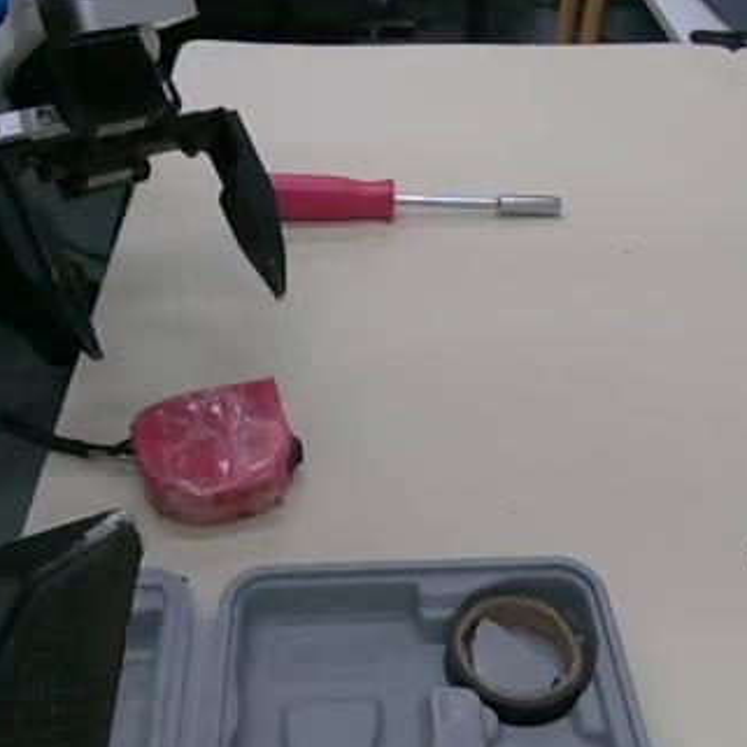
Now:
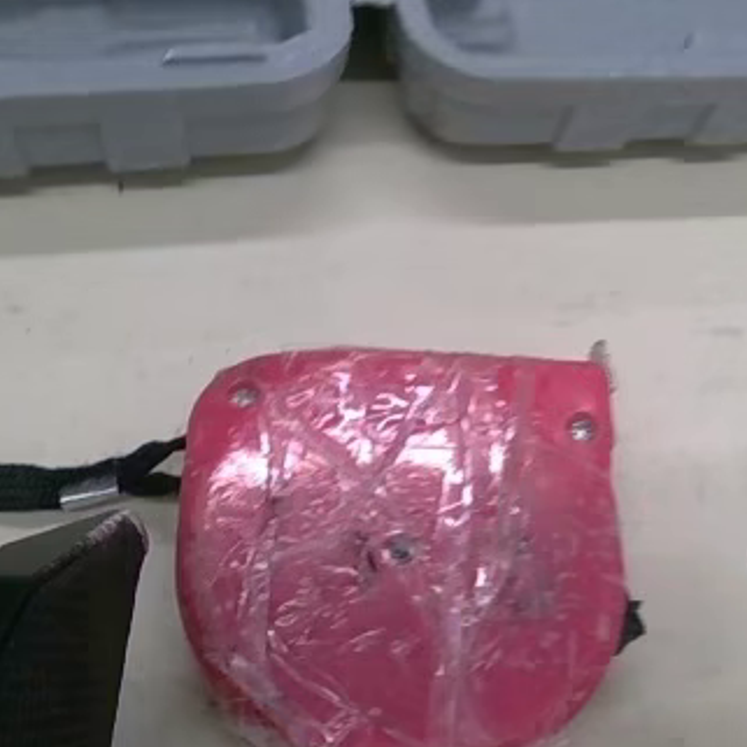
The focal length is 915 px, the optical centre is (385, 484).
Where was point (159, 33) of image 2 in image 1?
out of view
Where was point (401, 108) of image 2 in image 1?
out of view
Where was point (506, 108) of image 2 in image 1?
out of view
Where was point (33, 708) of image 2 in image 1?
on the gripper
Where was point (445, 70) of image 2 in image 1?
out of view
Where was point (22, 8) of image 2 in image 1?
out of view
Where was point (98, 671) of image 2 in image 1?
on the gripper
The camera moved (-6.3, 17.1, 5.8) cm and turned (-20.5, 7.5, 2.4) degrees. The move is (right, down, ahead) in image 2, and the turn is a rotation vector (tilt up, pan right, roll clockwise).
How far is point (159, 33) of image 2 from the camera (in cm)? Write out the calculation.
Match in image 1: out of view, so can't triangulate
Depth ≈ 15.6 cm
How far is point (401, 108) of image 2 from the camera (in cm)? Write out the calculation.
Match in image 1: out of view, so can't triangulate
Depth ≈ 16.3 cm
